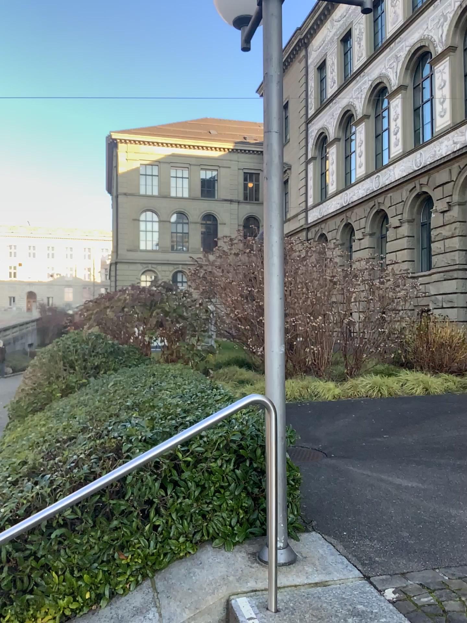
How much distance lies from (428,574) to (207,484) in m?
1.29

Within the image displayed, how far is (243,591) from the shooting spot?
2537 millimetres

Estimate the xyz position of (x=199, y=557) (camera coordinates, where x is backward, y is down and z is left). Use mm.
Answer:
(-2934, 1421, 186)

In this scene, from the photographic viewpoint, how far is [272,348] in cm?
286

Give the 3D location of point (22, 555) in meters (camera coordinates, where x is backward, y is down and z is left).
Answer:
(-2.93, 1.40, 1.18)

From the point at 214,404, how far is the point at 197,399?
15 cm

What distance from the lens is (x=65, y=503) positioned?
2.29 meters

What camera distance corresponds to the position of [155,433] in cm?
356

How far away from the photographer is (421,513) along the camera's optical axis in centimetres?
352

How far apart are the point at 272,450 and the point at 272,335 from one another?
687 mm

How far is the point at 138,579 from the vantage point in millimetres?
2955

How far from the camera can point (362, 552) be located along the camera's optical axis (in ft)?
9.60

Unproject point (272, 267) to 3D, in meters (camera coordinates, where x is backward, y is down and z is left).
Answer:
(-2.87, -0.20, -0.22)

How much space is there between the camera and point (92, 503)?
2.99 meters

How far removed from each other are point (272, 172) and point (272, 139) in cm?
17

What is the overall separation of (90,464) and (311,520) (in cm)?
148

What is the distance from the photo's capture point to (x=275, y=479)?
2.39 m
